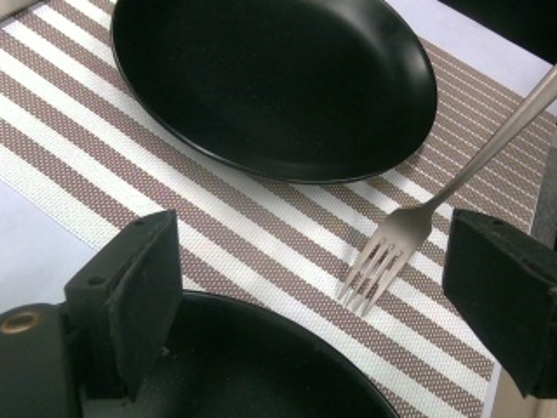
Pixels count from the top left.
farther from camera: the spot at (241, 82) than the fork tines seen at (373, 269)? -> Yes.
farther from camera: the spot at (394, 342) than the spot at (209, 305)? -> Yes.
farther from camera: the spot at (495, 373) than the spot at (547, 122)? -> No.
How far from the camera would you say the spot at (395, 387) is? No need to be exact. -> Approximately 18 centimeters.
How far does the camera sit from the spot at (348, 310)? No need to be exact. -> Approximately 20 centimeters.
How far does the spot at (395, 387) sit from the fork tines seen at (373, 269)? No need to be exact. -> Approximately 6 centimeters.
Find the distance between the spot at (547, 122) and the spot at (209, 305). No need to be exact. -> Approximately 32 centimeters.
